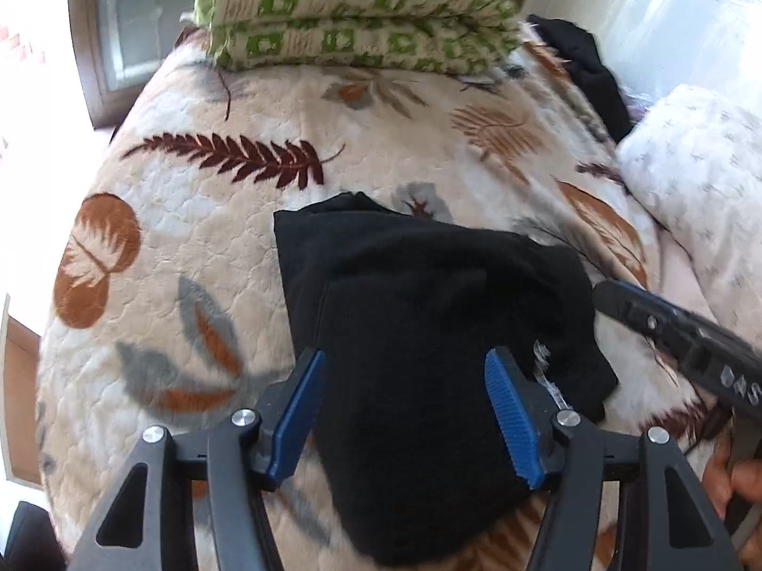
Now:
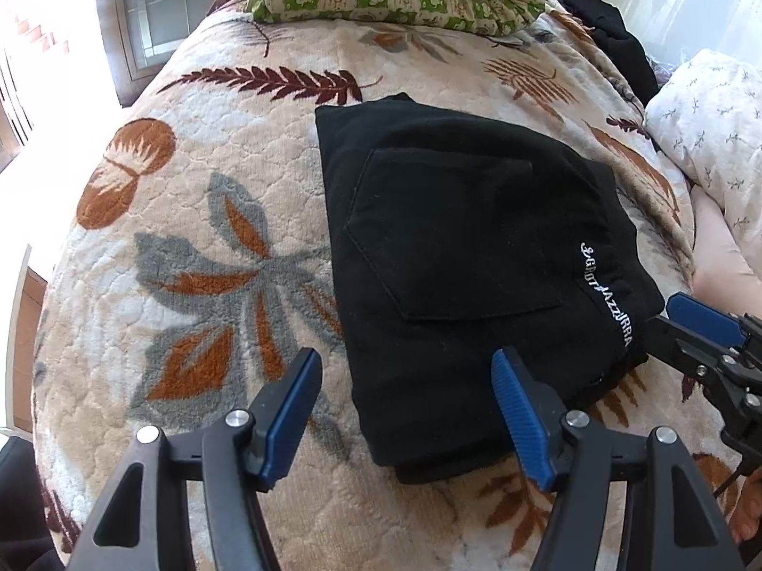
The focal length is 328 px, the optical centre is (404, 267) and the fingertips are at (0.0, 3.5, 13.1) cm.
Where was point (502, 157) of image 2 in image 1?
[455, 268]
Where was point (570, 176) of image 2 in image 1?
[525, 278]
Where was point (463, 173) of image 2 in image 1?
[417, 292]
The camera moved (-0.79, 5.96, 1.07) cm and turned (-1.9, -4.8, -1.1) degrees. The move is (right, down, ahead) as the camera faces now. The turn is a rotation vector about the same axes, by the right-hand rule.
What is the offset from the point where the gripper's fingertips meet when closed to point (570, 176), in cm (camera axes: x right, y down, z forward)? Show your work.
Match in image 1: (525, 278)
Lens distortion: too large to triangulate
Depth by eye: about 17.0 cm
Right of the camera: about 9.8 cm
Down from the camera: about -5.4 cm
Offset = (right, down, depth) - fingertips = (9.8, -5.4, 17.0) - (0.0, 3.5, 13.1) = (9.8, -8.9, 3.9) cm
Between the fingers? no
